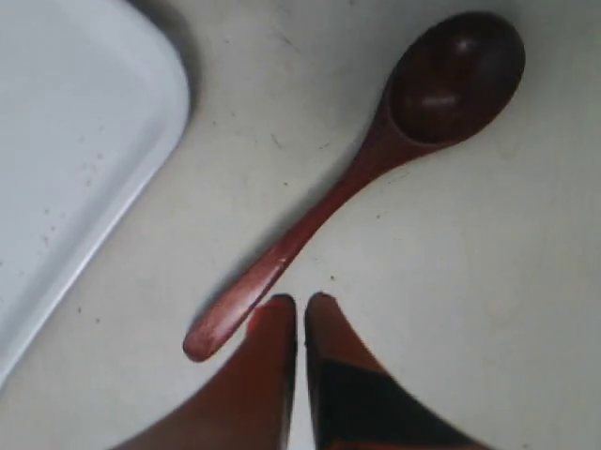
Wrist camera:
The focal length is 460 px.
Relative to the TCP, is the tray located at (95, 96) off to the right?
No
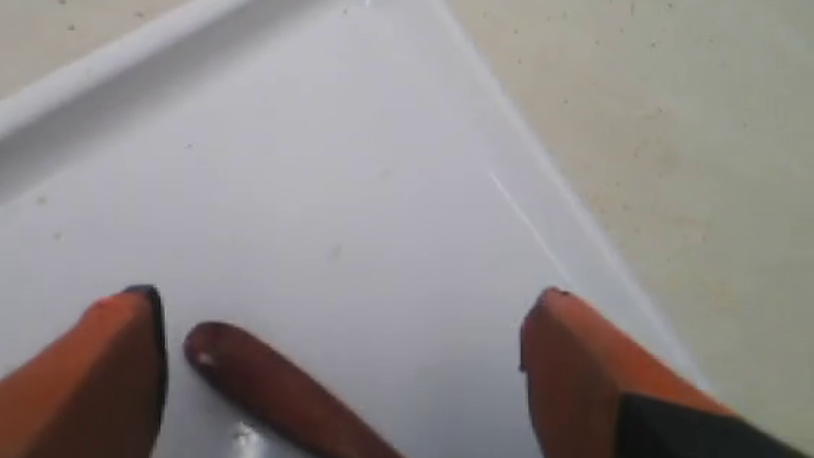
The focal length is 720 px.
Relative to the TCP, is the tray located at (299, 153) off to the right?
No
